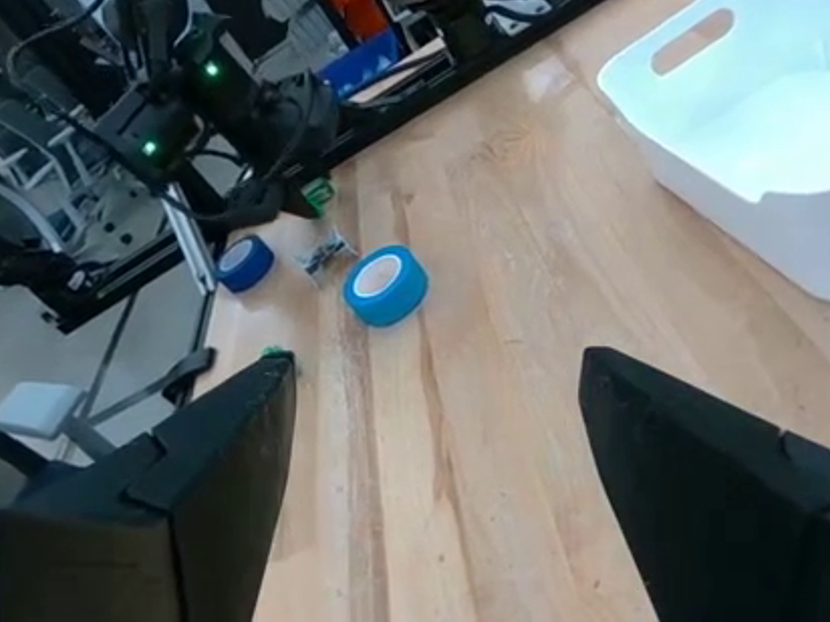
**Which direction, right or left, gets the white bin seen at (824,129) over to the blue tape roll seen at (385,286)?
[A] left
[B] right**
[A] left

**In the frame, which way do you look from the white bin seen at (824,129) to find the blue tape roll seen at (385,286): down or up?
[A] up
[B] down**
[B] down

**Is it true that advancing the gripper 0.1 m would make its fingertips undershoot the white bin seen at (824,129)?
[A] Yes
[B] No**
[A] Yes

